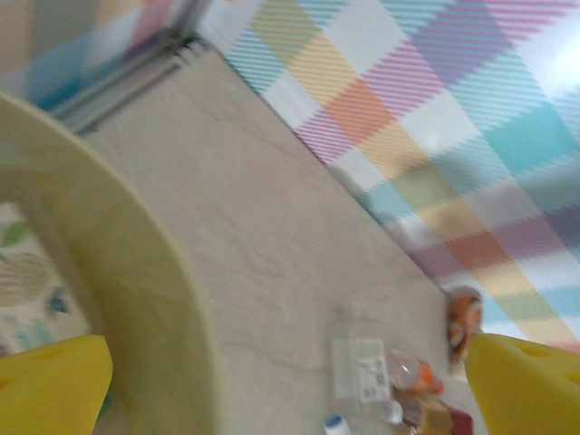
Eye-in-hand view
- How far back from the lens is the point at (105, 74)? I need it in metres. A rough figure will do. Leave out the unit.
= 0.51
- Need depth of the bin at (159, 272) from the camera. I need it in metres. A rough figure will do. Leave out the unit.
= 0.16
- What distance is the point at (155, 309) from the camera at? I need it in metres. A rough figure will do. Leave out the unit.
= 0.17
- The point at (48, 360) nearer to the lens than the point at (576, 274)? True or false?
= True.
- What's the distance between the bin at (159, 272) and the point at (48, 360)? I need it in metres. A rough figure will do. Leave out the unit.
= 0.09
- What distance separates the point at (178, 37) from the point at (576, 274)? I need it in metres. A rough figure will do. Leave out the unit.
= 0.79
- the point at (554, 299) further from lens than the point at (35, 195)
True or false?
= True.
